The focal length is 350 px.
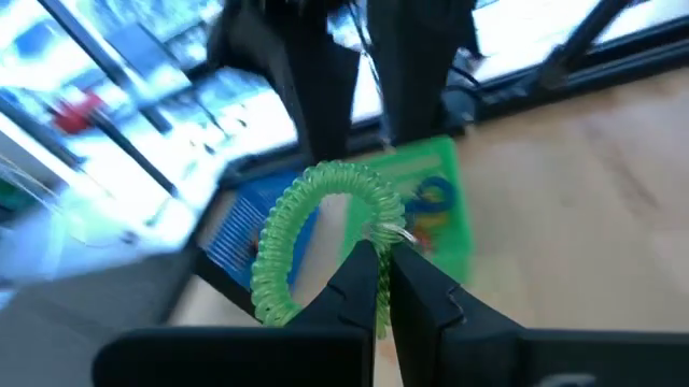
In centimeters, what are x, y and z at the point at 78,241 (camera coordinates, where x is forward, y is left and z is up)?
(292.9, 229.2, -37.7)

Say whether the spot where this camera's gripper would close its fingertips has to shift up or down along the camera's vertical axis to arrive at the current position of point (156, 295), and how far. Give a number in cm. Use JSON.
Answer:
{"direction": "down", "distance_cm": 4.4}

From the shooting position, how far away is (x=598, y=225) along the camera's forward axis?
291 mm

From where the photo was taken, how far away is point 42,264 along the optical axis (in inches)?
112.99

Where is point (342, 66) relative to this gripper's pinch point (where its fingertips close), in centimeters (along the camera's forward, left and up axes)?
(5.3, 1.2, 8.0)

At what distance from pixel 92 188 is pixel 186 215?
6.288ft

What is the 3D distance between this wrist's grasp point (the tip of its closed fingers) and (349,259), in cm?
2.3

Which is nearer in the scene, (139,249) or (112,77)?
(139,249)

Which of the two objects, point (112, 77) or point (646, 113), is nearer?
point (646, 113)

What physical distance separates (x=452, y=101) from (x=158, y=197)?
2.918 metres

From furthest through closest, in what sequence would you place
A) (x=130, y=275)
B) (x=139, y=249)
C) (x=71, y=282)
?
(x=139, y=249) → (x=71, y=282) → (x=130, y=275)

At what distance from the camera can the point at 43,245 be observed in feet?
10.345

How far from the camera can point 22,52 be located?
10.045 feet

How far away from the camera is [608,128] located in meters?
0.357

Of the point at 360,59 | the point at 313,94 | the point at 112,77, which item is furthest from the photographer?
the point at 112,77

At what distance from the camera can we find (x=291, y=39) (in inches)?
5.87

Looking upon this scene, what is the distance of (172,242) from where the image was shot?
88.49 inches

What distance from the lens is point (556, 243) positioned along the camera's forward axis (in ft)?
0.971

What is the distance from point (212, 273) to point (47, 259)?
3646 mm

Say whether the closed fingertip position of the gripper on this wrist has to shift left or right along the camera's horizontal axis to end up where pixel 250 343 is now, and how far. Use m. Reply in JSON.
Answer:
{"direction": "left", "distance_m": 0.020}

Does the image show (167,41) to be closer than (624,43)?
No

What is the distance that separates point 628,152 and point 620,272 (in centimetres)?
13.7

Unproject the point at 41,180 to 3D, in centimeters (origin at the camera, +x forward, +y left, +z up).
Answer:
(368.8, 327.8, 18.2)

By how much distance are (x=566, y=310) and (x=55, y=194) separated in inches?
194.17

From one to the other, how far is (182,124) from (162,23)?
0.912 metres

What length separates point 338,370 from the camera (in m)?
0.036

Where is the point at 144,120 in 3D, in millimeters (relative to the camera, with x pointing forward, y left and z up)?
(3469, 2036, 765)
